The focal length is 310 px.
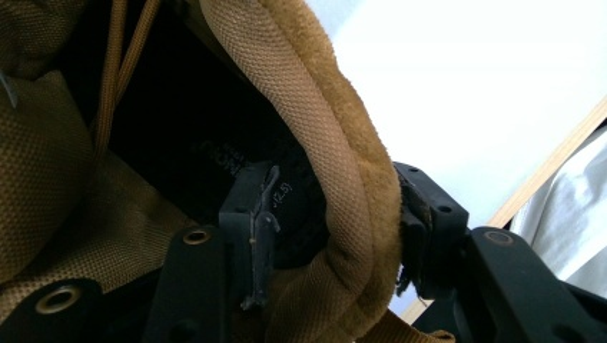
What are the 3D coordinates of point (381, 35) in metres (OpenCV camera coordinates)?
(0.051, -0.089, 0.202)

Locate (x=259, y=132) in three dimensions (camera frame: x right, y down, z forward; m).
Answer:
(-0.022, -0.020, 0.158)

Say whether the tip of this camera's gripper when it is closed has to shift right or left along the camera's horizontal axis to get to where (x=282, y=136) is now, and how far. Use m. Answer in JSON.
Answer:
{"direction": "left", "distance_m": 0.020}

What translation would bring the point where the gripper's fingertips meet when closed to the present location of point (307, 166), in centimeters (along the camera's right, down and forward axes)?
(-0.8, -1.0, 4.4)

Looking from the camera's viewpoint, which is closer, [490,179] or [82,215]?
[82,215]

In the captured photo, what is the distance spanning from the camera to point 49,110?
0.268 feet

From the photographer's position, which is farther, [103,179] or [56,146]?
[103,179]

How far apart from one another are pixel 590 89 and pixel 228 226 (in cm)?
26.6

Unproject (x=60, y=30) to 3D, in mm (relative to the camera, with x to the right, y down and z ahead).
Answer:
(-75, -44, 95)

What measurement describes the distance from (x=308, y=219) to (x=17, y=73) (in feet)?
0.40

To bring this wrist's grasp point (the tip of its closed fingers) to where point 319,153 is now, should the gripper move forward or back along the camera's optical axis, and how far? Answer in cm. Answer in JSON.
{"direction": "back", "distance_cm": 4.3}

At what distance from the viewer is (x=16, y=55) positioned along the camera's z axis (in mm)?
88

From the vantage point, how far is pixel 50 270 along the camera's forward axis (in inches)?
2.50

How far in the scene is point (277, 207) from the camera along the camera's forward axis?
16.0 centimetres

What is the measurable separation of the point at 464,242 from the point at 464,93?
0.17m

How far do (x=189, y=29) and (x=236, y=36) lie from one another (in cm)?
11.0

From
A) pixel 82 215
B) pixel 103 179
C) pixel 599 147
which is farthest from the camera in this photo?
pixel 599 147

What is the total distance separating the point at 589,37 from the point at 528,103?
0.06 metres

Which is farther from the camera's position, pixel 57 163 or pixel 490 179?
pixel 490 179

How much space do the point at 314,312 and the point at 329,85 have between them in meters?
0.06

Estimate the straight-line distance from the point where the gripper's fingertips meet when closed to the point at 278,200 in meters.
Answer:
0.05

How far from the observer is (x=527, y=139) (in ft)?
0.71

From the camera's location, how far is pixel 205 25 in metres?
0.15

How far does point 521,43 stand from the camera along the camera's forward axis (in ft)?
0.68

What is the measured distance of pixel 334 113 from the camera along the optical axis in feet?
0.22

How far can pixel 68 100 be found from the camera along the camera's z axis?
10.1 cm

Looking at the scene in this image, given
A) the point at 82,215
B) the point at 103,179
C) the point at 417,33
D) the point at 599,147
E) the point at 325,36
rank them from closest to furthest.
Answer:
the point at 325,36
the point at 82,215
the point at 103,179
the point at 417,33
the point at 599,147
